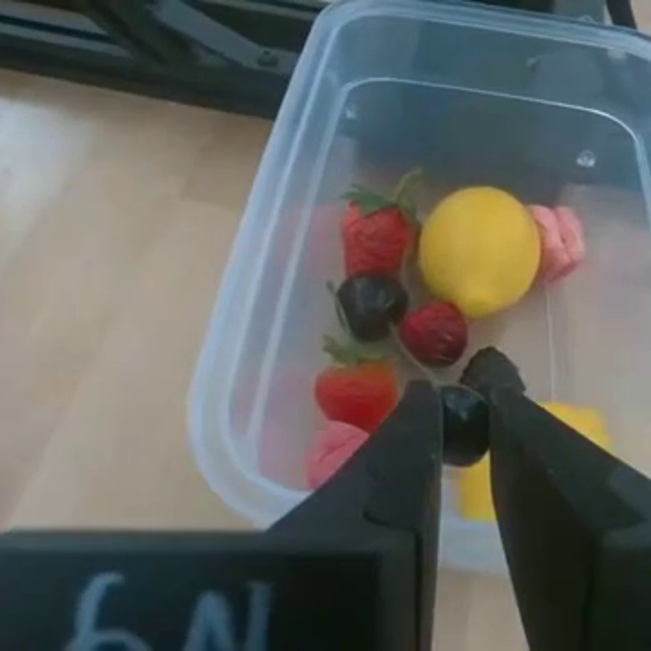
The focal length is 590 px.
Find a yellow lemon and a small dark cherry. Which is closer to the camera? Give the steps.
Yellow lemon: pixel (480, 250), depth ≈ 19.8 cm
Small dark cherry: pixel (462, 425), depth ≈ 10.1 cm
Comparison: 10.1 < 19.8
Closer: small dark cherry
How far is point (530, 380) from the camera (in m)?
0.21
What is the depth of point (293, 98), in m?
0.16
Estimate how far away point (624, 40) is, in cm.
19.6
